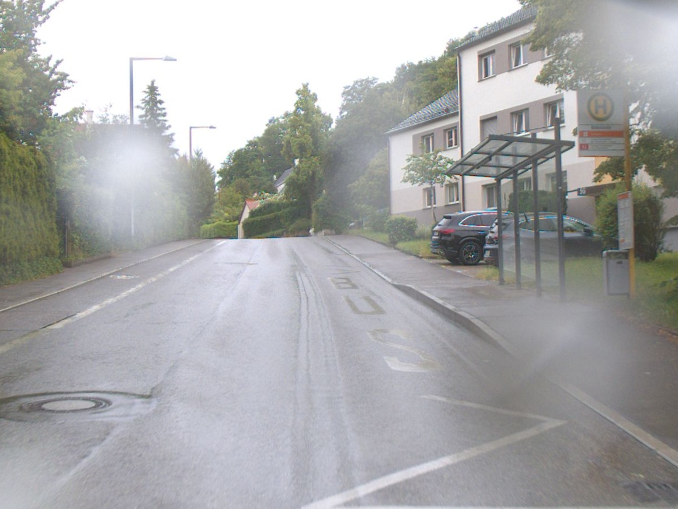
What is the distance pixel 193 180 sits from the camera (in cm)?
6722

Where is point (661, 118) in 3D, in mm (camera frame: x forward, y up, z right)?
(13633, 1891, 4704)

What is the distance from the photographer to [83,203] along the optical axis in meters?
29.6

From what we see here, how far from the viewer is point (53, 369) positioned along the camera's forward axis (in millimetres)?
10096

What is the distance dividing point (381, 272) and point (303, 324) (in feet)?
43.4

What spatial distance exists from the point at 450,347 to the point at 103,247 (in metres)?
23.2

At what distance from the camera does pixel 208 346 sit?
12097 millimetres

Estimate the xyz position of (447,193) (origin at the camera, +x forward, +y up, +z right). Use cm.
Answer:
(4971, 310, 572)

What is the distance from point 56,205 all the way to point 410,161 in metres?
29.3

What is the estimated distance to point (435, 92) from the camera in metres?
63.6

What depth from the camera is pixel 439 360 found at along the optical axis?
10715 millimetres

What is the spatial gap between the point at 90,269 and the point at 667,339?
19142 millimetres

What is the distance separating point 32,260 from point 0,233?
2983 millimetres

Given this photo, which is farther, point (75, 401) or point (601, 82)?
point (601, 82)

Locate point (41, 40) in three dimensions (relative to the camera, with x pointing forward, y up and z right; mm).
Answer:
(41349, 8967, -13057)

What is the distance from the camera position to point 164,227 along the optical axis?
5009cm

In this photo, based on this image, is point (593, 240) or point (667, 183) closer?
point (667, 183)

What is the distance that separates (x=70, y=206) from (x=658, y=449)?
2435 cm

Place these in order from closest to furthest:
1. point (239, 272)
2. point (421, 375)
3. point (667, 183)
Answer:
1. point (421, 375)
2. point (667, 183)
3. point (239, 272)

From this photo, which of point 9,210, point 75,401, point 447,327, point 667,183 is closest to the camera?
point 75,401

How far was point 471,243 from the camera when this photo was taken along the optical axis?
29.6m

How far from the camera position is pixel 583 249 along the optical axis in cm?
2473

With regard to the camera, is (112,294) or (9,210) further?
(9,210)
